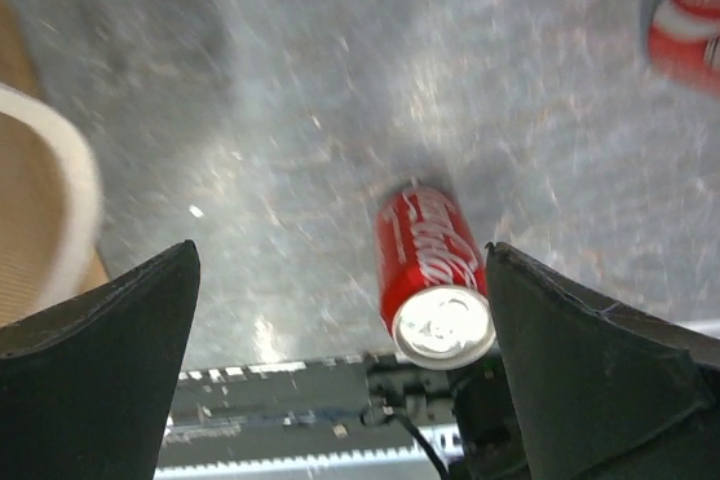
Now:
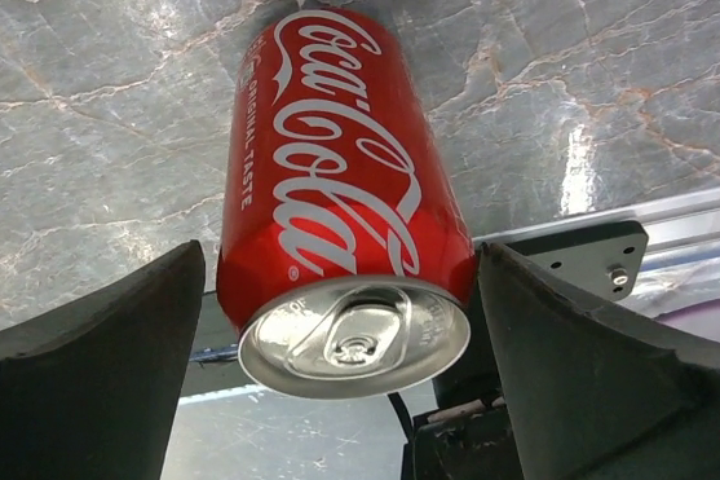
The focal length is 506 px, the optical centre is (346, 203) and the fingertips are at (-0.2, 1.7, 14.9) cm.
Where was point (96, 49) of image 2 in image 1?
[305, 192]
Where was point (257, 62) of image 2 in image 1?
[396, 207]
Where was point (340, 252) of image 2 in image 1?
[445, 275]
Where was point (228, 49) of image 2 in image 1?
[371, 201]
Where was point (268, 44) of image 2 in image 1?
[400, 200]
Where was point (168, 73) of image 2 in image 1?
[336, 209]
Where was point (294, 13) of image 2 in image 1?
[410, 187]
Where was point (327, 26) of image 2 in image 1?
[429, 194]
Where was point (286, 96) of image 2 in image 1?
[414, 221]
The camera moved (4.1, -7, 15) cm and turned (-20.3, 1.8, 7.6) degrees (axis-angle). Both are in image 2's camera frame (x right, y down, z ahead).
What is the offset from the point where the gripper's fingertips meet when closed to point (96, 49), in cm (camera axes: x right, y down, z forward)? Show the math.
In image 1: (305, 192)
Lens distortion: small
With the camera's turn undone = (305, 192) rotated by (20.3, -1.8, -7.6) degrees = (271, 11)
Disparity in x = 271 - 96 = 175 px
Pixels from centre = 271 - 346 = -75 px
Depth = (focal length · move right - pixels from centre · move ahead) / disparity = (506 · 4.1 - (-75) · 15) / 175 = (2074.6 - (-1125)) / 175 = 3199.6 / 175 = 18.3 cm
Right of the camera = (x - centre x) · depth / focal length = (96 - 346) · 18.3 / 506 = -9.0 cm
Down from the camera = (y - centre y) · depth / focal length = (49 - 203) · 18.3 / 506 = -5.6 cm
From the fingertips = (right, down, depth) - fingertips = (-9.0, -5.6, 18.3) - (-0.2, 1.7, 14.9) = (-8.8, -7.3, 3.4) cm
If I closed now, would that point be between the fingertips? no
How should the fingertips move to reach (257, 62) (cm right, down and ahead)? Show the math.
In image 1: (396, 207)
Lens distortion: small
With the camera's turn undone = (396, 207) rotated by (20.3, -1.8, -7.6) degrees = (370, 15)
Disparity in x = 370 - 257 = 113 px
Pixels from centre = 370 - 346 = 24 px
Depth = (focal length · move right - pixels from centre · move ahead) / disparity = (506 · 4.1 - 24 · 15) / 113 = (2074.6 - 360) / 113 = 1714.6 / 113 = 15.2 cm
Right of the camera = (x - centre x) · depth / focal length = (257 - 346) · 15.2 / 506 = -2.7 cm
Down from the camera = (y - centre y) · depth / focal length = (62 - 203) · 15.2 / 506 = -4.2 cm
From the fingertips = (right, down, depth) - fingertips = (-2.7, -4.2, 15.2) - (-0.2, 1.7, 14.9) = (-2.5, -5.9, 0.3) cm
If I closed now, would that point be between the fingertips? no
